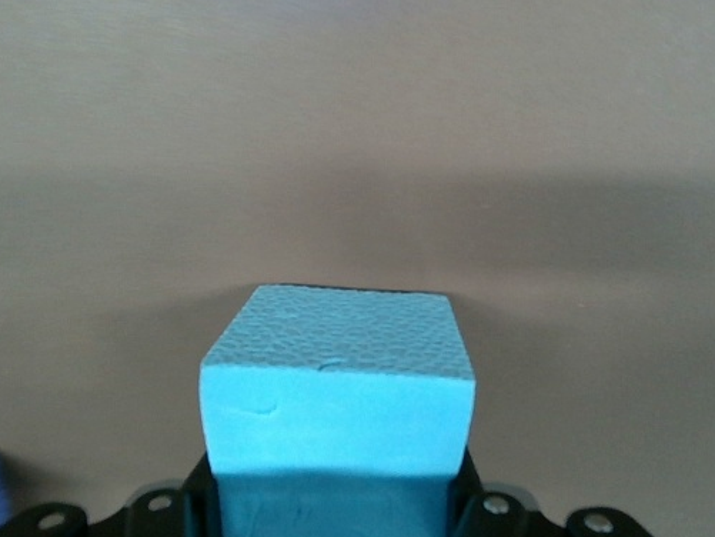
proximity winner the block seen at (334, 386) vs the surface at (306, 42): block seen at (334, 386)
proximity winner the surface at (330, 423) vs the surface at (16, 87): surface at (330, 423)
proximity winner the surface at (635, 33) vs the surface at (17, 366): surface at (635, 33)
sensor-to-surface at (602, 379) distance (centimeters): 18.4
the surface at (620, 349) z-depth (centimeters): 18.1
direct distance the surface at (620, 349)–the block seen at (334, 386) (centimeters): 10.9
